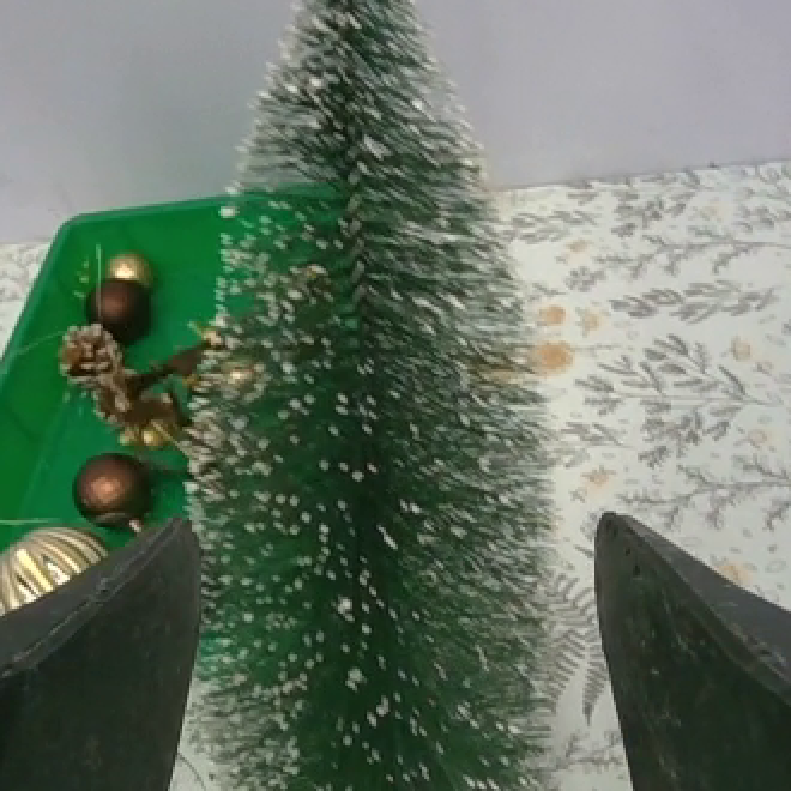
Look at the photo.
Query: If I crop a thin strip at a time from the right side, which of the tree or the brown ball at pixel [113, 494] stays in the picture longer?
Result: The brown ball.
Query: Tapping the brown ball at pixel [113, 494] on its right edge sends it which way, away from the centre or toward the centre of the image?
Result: Away from the centre.
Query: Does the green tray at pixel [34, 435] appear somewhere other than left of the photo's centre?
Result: No.
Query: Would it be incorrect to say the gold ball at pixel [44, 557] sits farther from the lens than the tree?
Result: No.
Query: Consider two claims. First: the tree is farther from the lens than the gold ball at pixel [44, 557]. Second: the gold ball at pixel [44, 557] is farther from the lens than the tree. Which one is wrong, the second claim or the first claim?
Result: The first claim.
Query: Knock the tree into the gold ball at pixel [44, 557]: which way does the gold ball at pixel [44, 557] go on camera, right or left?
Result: Left.
